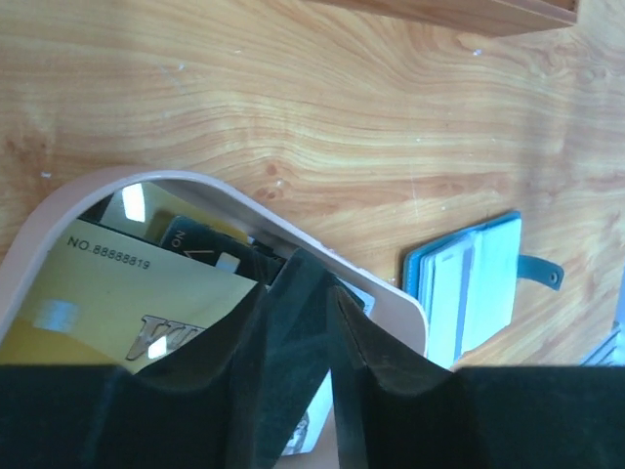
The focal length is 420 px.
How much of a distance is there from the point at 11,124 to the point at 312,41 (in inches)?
4.88

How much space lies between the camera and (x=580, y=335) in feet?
1.901

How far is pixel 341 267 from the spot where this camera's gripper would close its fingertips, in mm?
40

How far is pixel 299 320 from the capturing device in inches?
6.63

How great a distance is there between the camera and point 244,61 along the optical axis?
0.551 feet

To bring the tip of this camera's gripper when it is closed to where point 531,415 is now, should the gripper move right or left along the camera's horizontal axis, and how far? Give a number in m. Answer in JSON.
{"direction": "right", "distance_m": 0.021}

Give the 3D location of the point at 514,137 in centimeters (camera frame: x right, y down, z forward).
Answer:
(15.8, -7.6, 33.5)

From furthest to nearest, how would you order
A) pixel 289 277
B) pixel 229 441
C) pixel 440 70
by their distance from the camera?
1. pixel 440 70
2. pixel 289 277
3. pixel 229 441

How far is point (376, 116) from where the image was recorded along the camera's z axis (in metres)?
0.225

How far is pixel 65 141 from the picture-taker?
0.131 metres

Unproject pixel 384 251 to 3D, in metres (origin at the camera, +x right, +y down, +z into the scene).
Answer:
(0.042, 0.010, 0.252)

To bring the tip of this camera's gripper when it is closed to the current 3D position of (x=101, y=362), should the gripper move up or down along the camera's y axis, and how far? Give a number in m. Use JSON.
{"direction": "down", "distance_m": 0.019}

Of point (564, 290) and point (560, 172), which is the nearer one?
point (560, 172)

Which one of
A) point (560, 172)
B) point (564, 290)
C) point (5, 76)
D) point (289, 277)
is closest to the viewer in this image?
point (5, 76)

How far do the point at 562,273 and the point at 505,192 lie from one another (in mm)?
77

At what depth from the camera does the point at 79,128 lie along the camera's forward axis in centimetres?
13.3

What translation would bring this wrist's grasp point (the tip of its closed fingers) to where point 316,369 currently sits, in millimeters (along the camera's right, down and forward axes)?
(6, 36, 24)

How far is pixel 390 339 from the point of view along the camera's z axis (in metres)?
0.095

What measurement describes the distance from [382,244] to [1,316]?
193 mm

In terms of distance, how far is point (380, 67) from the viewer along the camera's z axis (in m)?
0.221

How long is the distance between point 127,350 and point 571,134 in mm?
443

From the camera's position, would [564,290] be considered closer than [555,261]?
No

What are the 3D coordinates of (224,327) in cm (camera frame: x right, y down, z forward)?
(-2.1, 2.2, 10.1)

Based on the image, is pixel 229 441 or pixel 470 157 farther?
pixel 470 157

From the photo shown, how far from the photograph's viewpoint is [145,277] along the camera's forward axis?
13.0 centimetres

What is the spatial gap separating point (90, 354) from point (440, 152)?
0.227 metres

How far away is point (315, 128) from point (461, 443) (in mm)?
177
